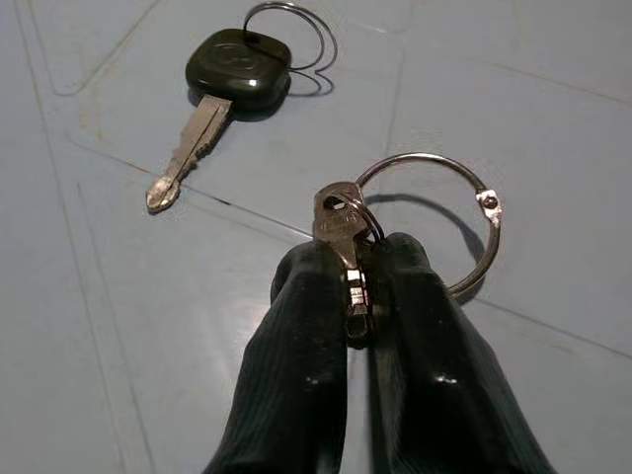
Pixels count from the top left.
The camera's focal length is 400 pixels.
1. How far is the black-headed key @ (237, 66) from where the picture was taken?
The black-headed key @ (237, 66) sits about 13.8 cm away.
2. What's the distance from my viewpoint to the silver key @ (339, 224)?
Estimated at 10.3 cm.
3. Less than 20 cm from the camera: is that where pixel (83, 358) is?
Yep
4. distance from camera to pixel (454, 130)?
About 15.0 cm from the camera.
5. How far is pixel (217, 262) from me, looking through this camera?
Its depth is about 11.2 cm.
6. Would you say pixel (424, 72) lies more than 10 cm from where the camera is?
Yep
